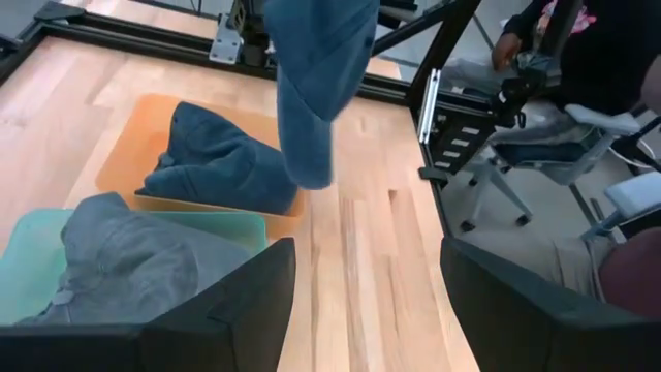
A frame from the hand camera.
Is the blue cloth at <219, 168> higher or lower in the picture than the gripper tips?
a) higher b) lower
a
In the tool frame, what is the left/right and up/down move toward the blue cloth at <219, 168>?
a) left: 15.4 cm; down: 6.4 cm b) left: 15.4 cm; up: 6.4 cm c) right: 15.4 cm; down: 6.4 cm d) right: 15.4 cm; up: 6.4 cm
a
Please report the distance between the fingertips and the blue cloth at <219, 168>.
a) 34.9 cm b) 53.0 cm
a
